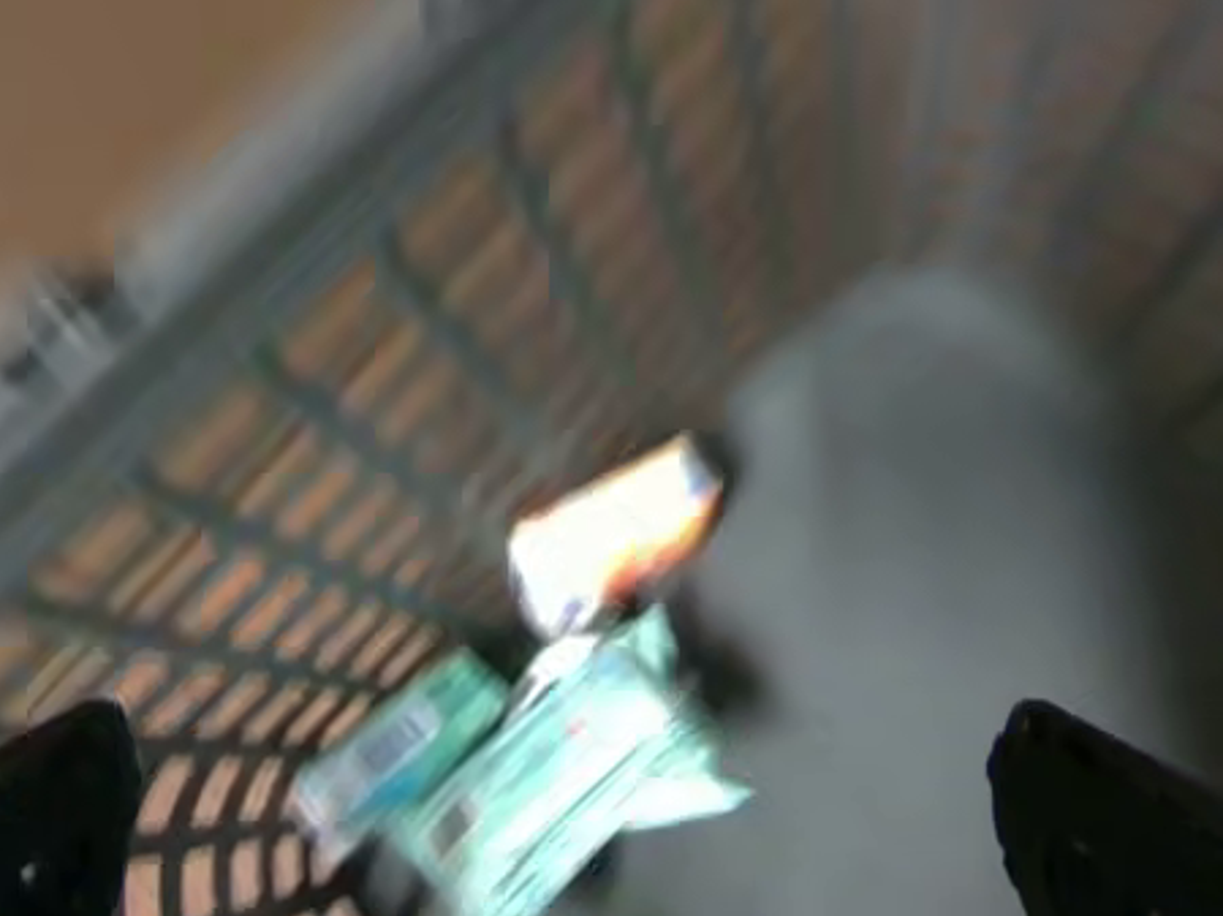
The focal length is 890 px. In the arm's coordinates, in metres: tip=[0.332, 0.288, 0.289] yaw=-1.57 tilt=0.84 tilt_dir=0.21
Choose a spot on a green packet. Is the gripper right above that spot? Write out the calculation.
Green packet: pixel (550, 751)
Going straight down, the gripper lands at: (699, 765)
Error right in the image ≈ -0.050 m
Error up in the image ≈ 0.004 m
Image right, in the arm's axes = (cos(yaw), sin(yaw)) = (cos(-1.57), sin(-1.57)) = (0.001, -1.000)
Image up, in the arm's axes = (-sin(yaw), cos(yaw)) = (1.000, 0.001)
Move = error right * image right + error up * image up = -0.050 * (0.001, -1.000) + 0.004 * (1.000, 0.001) = (0.004, 0.050) m
Target = tip + move = (0.332, 0.288) + (0.004, 0.050) = (0.336, 0.338) m
Length of the move = sqrt(0.004^2 + 0.050^2) = 0.050 m
Lined up (within 0.02 m)? 0.050 >= 0.02, so no
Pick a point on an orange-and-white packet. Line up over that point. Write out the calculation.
Orange-and-white packet: pixel (618, 534)
Going straight down, the gripper lands at: (699, 765)
Error right in the image ≈ -0.023 m
Error up in the image ≈ 0.078 m
Image right, in the arm's axes = (cos(yaw), sin(yaw)) = (cos(-1.57), sin(-1.57)) = (0.001, -1.000)
Image up, in the arm's axes = (-sin(yaw), cos(yaw)) = (1.000, 0.001)
Move = error right * image right + error up * image up = -0.023 * (0.001, -1.000) + 0.078 * (1.000, 0.001) = (0.078, 0.023) m
Target = tip + move = (0.332, 0.288) + (0.078, 0.023) = (0.410, 0.311) m
Length of the move = sqrt(0.078^2 + 0.023^2) = 0.081 m
Lined up to begin with (within 0.02 m)? 0.081 >= 0.02, so no
